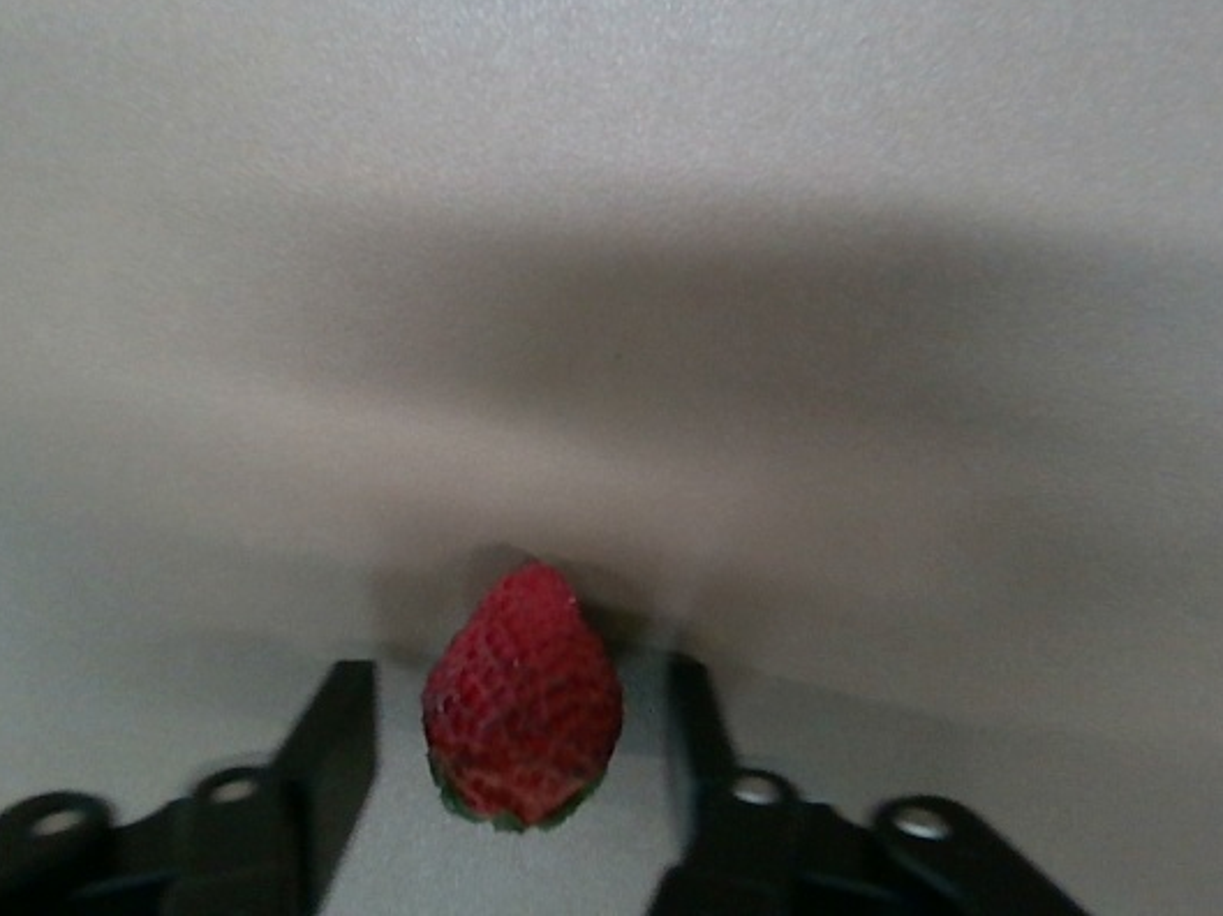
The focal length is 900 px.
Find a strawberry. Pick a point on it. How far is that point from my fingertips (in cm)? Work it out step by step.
Where the fingertips would meet: at (517, 709), depth ≈ 16.4 cm
Strawberry: at (523, 695), depth ≈ 13.0 cm
Forward = object depth - fingertip depth = 13.0 - 16.4 = -3.4 cm
Right of the fingertips ≈ 0.3 cm
Down from the fingertips ≈ -1.5 cm
Distance = √(forward² + right² + down²) = √((-3.4)² + 0.3² + (-1.5)²) = 3.7 cm
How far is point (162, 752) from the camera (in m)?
0.170
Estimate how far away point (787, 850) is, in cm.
10.3
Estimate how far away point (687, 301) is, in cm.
13.3
